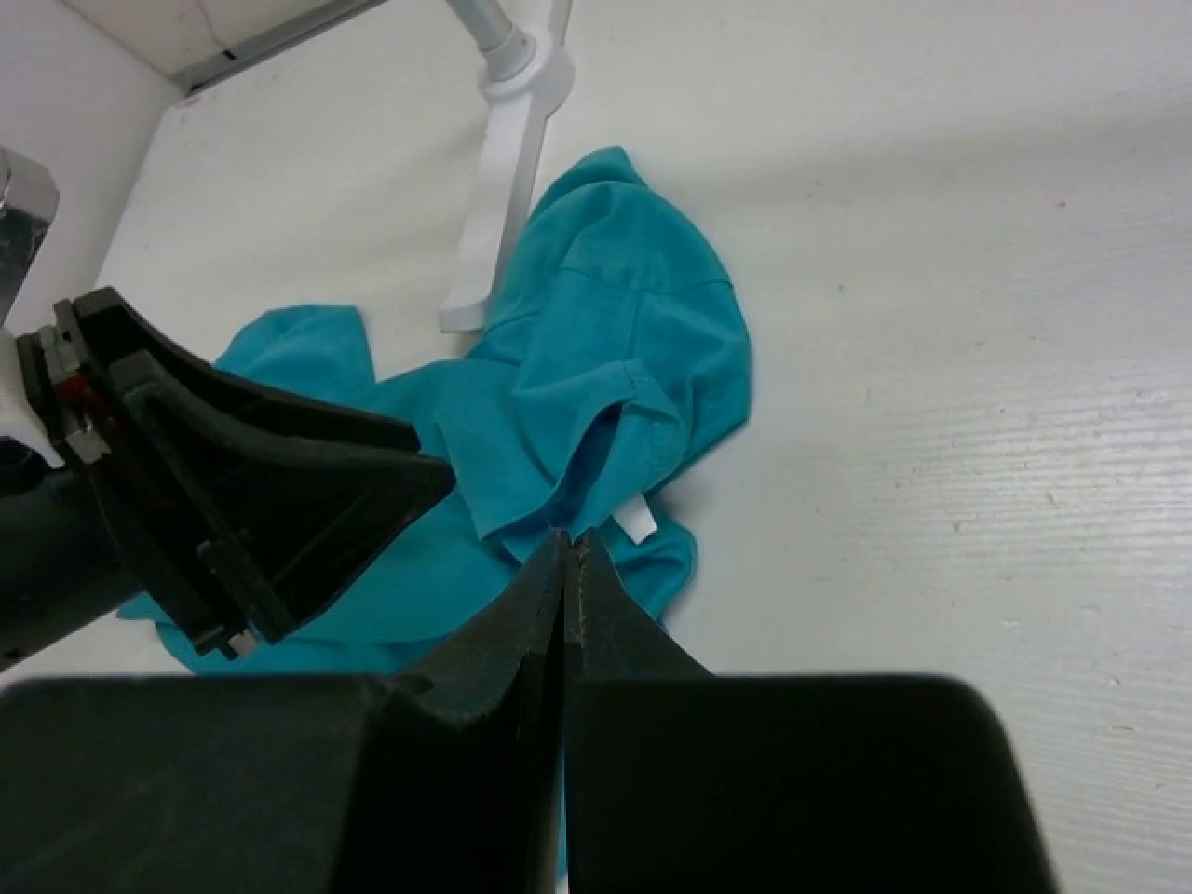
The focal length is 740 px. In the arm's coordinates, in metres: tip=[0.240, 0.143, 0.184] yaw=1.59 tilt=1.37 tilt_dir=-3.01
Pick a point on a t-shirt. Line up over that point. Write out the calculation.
T-shirt: pixel (624, 364)
Going straight down, the gripper lands at: (805, 671)
Error right in the picture ~ -0.041 m
Error up in the picture ~ 0.117 m
Picture right, in the arm's axes = (cos(yaw), sin(yaw)) = (cos(1.59), sin(1.59)) = (-0.019, 1.000)
Picture up, in the arm's axes = (-sin(yaw), cos(yaw)) = (-1.000, -0.019)
Move = error right * picture right + error up * picture up = -0.041 * (-0.019, 1.000) + 0.117 * (-1.000, -0.019) = (-0.116, -0.043) m
Target = tip + move = (0.240, 0.143) + (-0.116, -0.043) = (0.124, 0.100) m
Length of the move = sqrt((-0.116)**2 + (-0.043)**2) = 0.124 m
Lined up before moving (within 0.02 m)? 0.124 >= 0.02, so no
